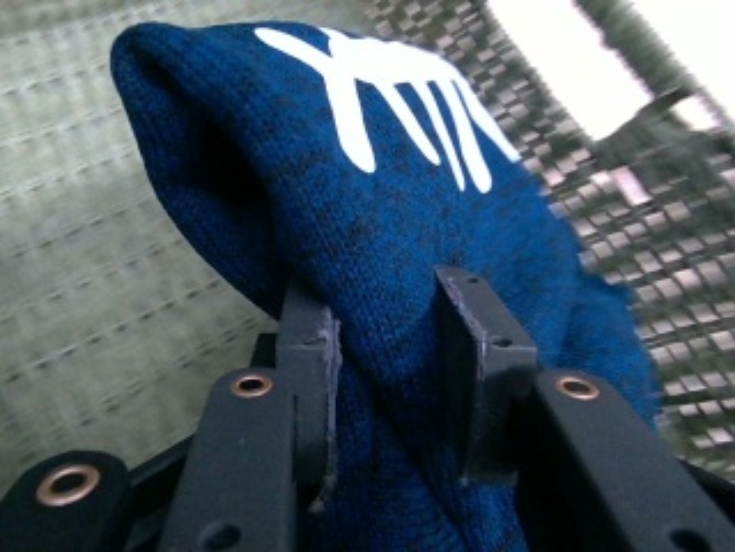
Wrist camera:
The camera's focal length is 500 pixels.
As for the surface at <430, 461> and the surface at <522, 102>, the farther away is the surface at <522, 102>.
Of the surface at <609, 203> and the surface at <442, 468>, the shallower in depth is the surface at <442, 468>.
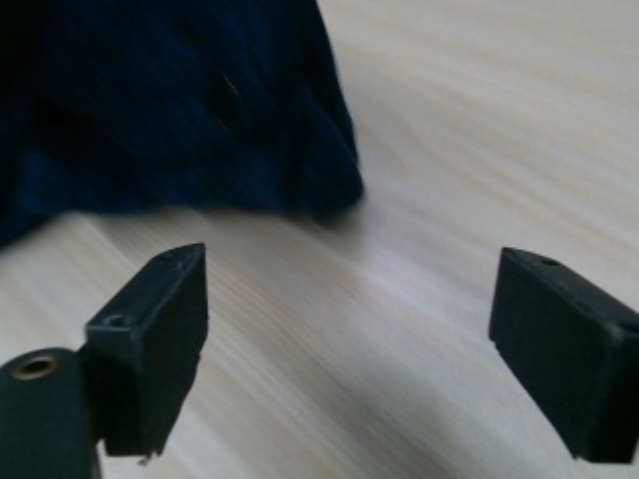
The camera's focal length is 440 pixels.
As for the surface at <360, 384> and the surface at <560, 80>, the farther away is the surface at <560, 80>.
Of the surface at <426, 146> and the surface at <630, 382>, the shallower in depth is the surface at <630, 382>.
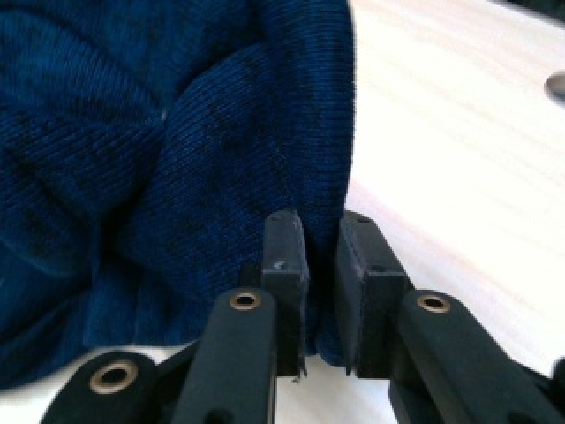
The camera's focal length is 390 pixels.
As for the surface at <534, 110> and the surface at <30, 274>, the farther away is the surface at <534, 110>.
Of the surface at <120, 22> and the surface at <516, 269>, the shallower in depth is the surface at <120, 22>.
